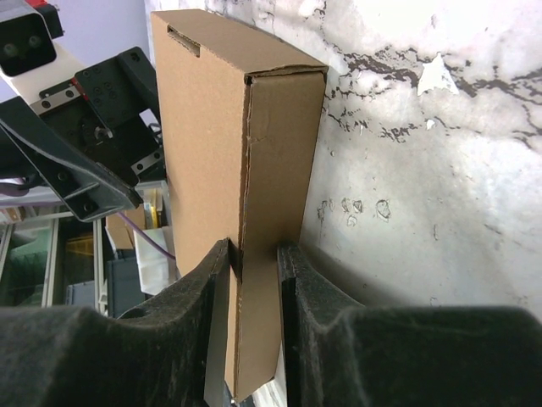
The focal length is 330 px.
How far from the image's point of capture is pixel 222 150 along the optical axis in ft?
0.417

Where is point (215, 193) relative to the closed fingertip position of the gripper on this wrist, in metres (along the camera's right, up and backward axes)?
(-0.018, 0.023, 0.005)

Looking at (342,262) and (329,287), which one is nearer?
(329,287)

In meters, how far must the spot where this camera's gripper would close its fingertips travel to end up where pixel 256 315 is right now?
0.035

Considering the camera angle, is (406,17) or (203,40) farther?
(203,40)

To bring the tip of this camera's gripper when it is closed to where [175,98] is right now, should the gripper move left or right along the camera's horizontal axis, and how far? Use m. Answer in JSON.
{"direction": "left", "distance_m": 0.043}

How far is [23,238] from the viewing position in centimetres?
260.3

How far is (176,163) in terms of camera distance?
0.199 m

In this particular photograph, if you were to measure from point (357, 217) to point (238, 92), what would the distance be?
0.055 metres

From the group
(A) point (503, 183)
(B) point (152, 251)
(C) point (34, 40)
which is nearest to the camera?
(A) point (503, 183)

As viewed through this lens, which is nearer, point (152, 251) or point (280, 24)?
point (280, 24)

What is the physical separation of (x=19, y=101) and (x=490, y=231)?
291mm

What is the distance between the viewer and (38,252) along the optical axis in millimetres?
2591

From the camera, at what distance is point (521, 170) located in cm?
6.0

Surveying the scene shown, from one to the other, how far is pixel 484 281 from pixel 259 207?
0.247 feet

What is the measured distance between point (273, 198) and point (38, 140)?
202mm

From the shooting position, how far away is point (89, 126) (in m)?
0.287

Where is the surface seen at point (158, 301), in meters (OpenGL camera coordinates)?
(-0.028, -0.023, -0.081)

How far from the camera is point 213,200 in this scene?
0.149 meters

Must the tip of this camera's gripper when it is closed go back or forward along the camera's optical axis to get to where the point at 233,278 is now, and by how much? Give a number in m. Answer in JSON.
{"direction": "back", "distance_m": 0.032}

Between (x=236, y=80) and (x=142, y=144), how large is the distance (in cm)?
23.9

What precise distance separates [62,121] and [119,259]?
7.756 ft

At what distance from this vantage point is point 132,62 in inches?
11.16

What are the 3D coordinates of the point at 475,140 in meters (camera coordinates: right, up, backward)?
(0.041, 0.013, -0.067)

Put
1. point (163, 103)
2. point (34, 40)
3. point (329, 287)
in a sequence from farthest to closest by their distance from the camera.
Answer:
1. point (34, 40)
2. point (163, 103)
3. point (329, 287)

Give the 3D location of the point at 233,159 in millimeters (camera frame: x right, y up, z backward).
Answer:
(-14, 16, -119)

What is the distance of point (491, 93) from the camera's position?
0.062 m
